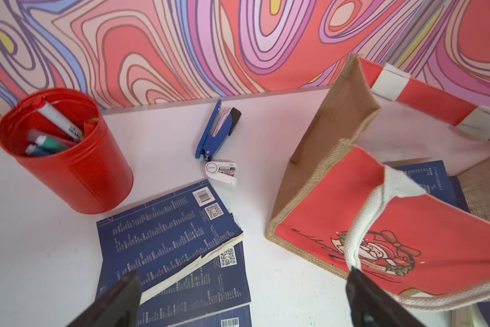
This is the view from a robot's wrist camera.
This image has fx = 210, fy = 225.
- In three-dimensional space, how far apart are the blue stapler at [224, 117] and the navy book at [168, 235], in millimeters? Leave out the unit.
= 270
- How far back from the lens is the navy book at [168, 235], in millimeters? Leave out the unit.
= 319
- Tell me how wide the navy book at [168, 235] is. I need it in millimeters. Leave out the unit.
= 132
